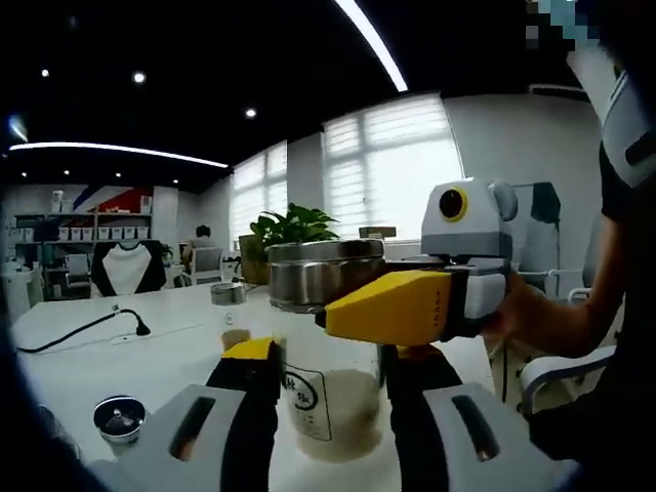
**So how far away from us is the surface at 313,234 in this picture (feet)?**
2.8 ft

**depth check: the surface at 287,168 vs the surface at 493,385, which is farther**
the surface at 287,168

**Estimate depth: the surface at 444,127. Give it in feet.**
6.3 ft

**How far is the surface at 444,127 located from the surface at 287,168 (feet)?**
7.4 ft

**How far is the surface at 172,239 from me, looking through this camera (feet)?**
12.7 ft

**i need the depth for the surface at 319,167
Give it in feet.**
9.1 ft

